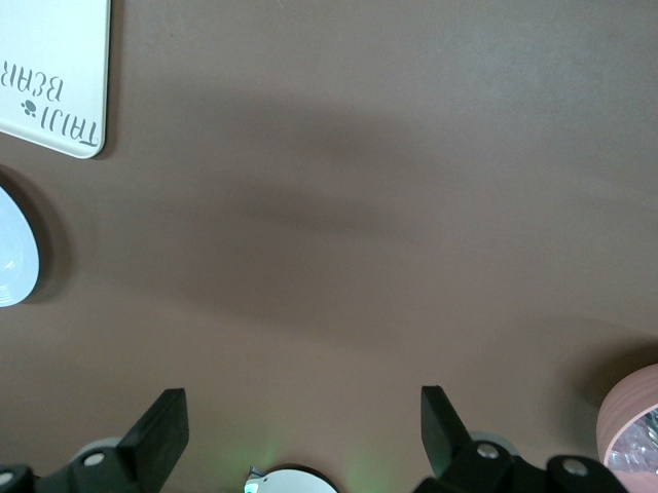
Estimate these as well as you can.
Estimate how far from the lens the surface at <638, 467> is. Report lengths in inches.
17.7 inches
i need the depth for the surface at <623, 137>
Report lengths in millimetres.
376 millimetres
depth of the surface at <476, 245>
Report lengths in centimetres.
44.3 centimetres
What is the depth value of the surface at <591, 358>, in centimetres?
46.4 centimetres
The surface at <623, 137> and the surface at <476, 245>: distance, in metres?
0.170 metres
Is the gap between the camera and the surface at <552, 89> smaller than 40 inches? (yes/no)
yes
